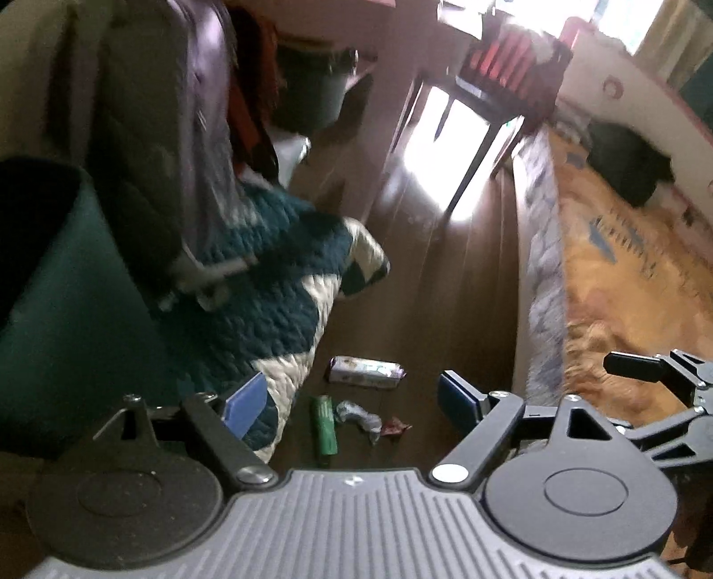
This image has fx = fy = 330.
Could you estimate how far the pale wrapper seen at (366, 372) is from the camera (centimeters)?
Approximately 83.0 cm.
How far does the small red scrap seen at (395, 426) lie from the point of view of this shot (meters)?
Approximately 0.788 m.
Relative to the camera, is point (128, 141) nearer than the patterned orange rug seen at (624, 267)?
Yes.
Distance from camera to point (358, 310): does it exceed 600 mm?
Yes.
